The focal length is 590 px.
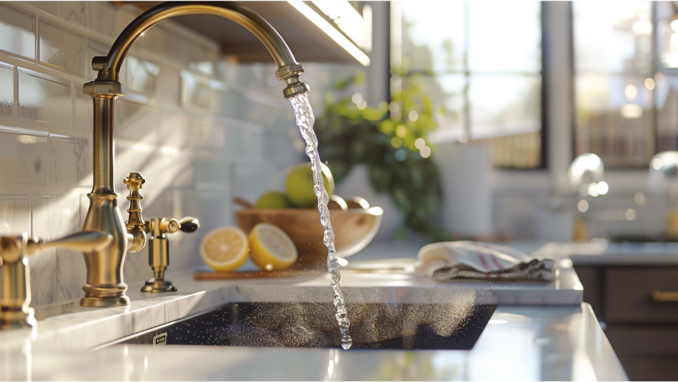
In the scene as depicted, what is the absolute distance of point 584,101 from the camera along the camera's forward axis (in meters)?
2.55

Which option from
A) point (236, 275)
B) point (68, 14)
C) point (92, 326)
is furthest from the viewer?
point (236, 275)

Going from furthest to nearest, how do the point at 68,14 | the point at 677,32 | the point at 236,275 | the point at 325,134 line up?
1. the point at 677,32
2. the point at 325,134
3. the point at 236,275
4. the point at 68,14

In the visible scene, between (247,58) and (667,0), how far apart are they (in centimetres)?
202

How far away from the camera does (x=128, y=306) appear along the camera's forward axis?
0.77 m

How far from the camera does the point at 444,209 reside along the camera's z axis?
6.80 feet

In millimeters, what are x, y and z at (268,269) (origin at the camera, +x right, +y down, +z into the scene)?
(-135, 150, 1138)

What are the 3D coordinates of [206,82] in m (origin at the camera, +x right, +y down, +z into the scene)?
(-0.30, -0.25, 1.36)

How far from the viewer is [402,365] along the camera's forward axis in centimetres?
49

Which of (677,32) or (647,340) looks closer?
(647,340)

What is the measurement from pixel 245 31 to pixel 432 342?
772mm

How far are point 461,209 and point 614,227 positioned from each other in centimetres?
81

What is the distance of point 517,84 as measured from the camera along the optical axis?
2.60m

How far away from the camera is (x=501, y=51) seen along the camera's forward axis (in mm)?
2605

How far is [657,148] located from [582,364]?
233 cm

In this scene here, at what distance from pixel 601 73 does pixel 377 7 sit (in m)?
1.00

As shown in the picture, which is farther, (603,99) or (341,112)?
(603,99)

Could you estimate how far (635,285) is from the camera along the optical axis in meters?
1.65

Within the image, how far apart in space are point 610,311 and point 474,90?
49.4 inches

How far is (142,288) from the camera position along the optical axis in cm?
93

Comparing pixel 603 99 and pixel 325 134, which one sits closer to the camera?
pixel 325 134

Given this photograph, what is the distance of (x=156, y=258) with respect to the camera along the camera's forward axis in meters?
0.92

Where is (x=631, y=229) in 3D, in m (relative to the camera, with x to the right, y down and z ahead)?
(1.20, 0.16, 2.43)
